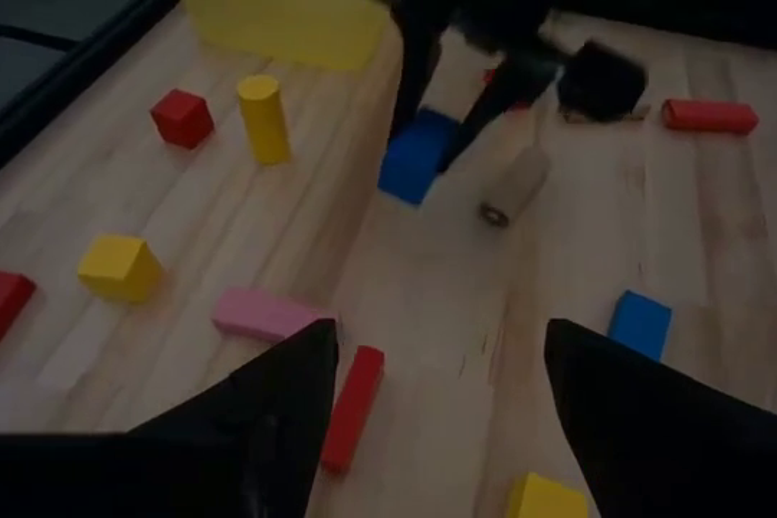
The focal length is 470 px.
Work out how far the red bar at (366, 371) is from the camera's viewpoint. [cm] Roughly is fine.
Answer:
25 centimeters
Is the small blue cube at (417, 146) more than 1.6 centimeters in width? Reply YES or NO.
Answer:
YES
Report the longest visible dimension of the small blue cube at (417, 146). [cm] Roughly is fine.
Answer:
6 centimeters
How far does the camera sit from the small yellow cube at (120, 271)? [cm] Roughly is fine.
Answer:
27 centimeters
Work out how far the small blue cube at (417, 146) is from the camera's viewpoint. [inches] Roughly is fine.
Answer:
11 inches
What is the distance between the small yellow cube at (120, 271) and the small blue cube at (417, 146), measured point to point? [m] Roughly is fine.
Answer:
0.19 meters
